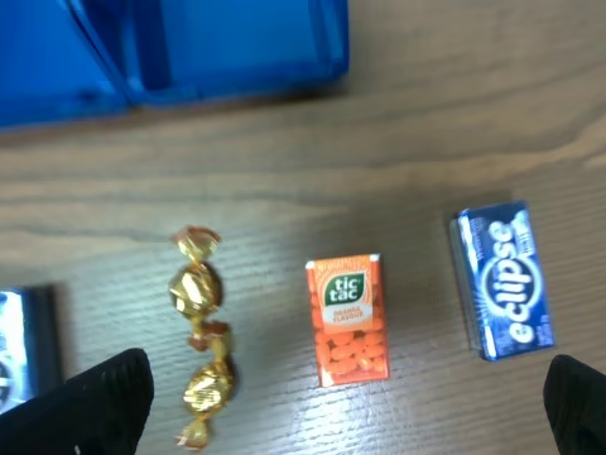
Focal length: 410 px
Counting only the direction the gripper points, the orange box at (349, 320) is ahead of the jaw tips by 96 mm.
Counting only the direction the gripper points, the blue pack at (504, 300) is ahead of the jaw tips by 106 mm.
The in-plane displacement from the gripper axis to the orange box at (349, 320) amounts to 2 mm to the left and 61 mm down.
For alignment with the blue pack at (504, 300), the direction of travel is right.
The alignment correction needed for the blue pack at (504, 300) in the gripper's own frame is 78 mm to the right and 52 mm down.
